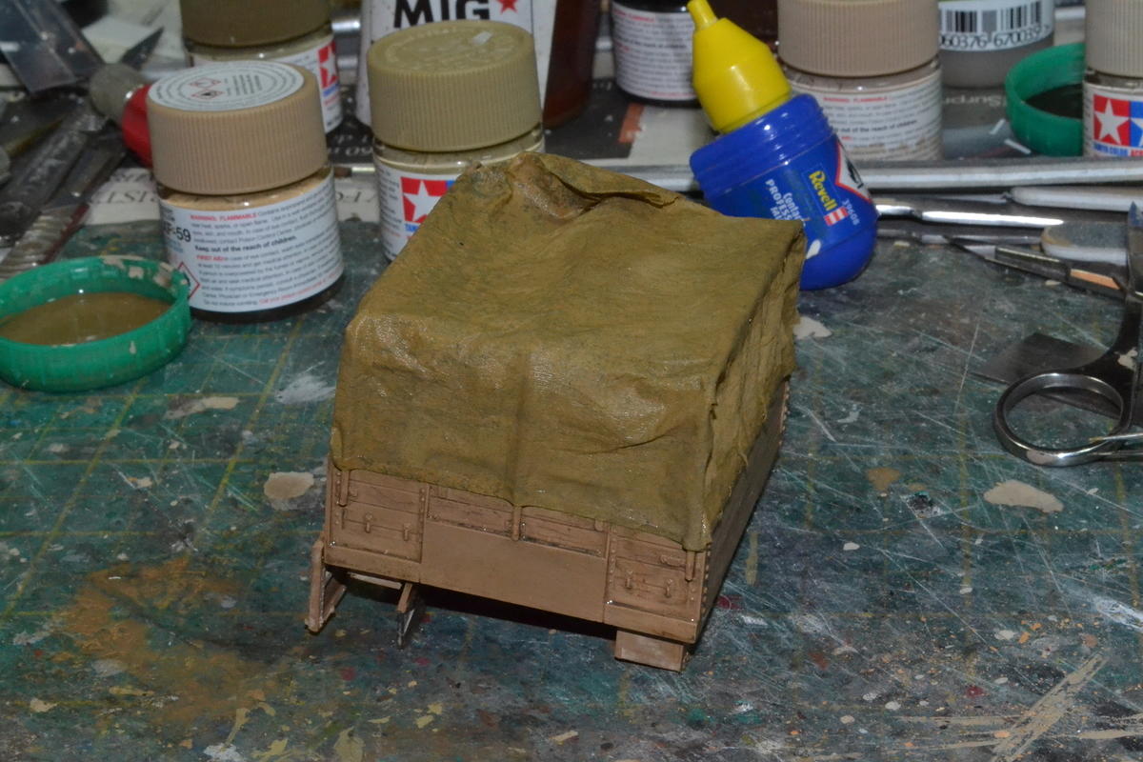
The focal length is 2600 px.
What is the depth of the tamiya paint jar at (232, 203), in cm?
51.3
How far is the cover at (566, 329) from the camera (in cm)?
40.0
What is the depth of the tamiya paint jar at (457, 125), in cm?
52.2
